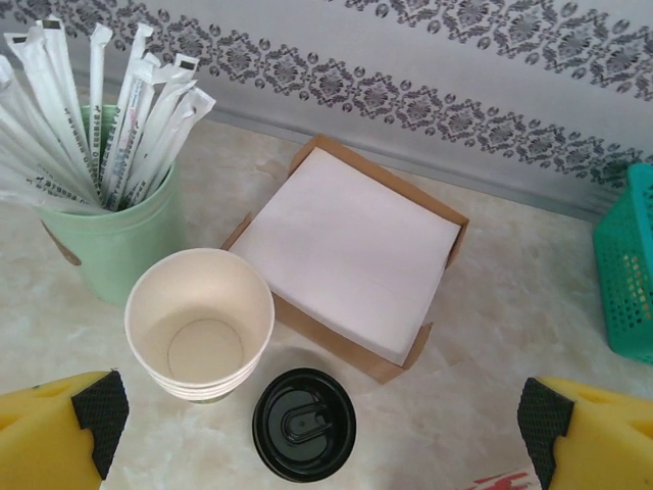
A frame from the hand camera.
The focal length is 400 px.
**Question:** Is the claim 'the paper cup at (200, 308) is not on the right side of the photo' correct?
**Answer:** Yes

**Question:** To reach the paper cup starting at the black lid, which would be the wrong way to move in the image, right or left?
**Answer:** Right

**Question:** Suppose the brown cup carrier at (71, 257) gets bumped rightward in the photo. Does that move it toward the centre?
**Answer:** Yes

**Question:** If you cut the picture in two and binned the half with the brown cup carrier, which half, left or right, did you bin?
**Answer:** Left

